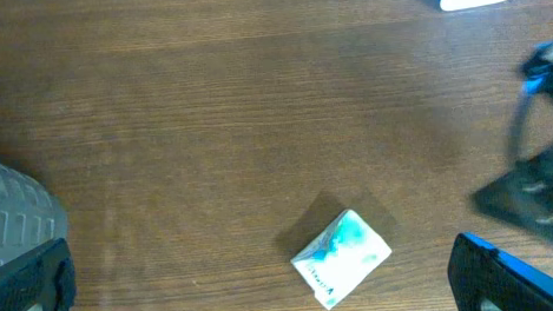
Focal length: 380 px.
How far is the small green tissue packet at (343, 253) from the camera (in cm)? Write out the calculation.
True size ≈ 7.4 cm
Opposite edges: (310, 285), (372, 228)
Size in pixels = √((372 - 310)² + (285 - 228)²) = 84 px
Depth = focal length × true size / size in pixels = 380 × 7.4 / 84 = 33.5 cm
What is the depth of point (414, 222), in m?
0.37
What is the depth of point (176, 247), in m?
0.38
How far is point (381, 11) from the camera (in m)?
0.44
